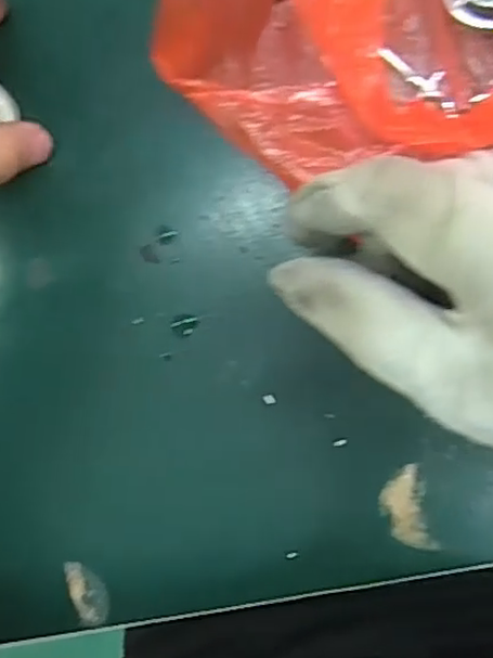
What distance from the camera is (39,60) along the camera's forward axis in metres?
0.283

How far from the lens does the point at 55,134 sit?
11.33 inches

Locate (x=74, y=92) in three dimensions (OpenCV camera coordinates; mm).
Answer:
(-70, -97, 285)

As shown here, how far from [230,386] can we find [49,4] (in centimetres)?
17.0

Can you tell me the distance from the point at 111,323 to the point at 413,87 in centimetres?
15.6

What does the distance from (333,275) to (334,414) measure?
0.349ft

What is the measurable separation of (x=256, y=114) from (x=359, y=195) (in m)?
0.080

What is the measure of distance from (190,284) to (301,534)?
0.380 ft

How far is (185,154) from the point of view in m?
0.282

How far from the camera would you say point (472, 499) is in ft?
0.913

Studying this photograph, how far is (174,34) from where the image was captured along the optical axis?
23.3 cm

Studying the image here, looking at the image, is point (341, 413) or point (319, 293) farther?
point (341, 413)

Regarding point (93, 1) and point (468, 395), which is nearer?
point (468, 395)

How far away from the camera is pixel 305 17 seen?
224 millimetres

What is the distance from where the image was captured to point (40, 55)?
28.3 centimetres

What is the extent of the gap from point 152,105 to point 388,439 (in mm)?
166

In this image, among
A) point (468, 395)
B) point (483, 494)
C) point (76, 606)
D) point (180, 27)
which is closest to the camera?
point (468, 395)

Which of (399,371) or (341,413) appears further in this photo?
(341,413)

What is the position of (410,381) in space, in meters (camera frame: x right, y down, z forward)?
(0.044, 0.014, 0.186)

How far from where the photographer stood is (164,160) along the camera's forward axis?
0.931 feet

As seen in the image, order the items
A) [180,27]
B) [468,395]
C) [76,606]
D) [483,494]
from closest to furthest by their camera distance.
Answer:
[468,395]
[180,27]
[483,494]
[76,606]

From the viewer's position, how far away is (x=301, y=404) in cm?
28.3

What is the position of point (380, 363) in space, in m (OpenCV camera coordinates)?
(0.037, 0.010, 0.189)
